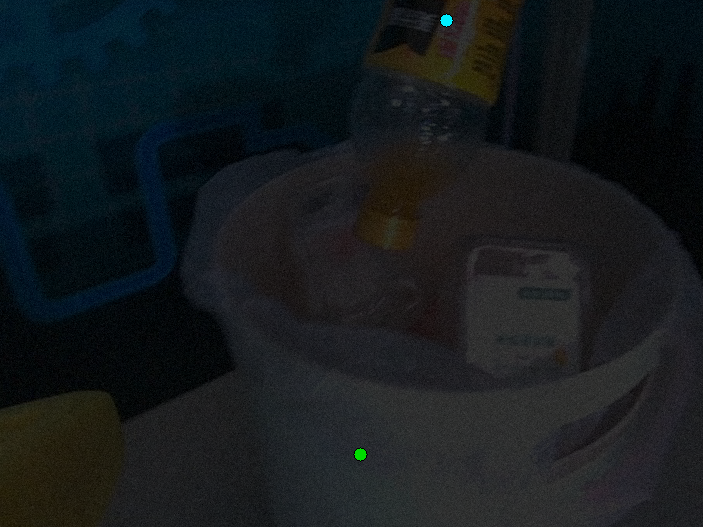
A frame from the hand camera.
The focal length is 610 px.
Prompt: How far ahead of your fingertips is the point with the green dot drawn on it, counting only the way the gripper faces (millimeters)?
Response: 110

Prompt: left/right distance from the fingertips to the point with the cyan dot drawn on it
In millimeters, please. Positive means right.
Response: 12

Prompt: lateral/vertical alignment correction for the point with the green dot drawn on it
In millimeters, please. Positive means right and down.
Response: [-22, 135]

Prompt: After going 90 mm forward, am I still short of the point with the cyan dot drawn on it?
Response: yep

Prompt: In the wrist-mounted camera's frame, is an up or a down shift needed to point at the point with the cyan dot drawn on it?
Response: up

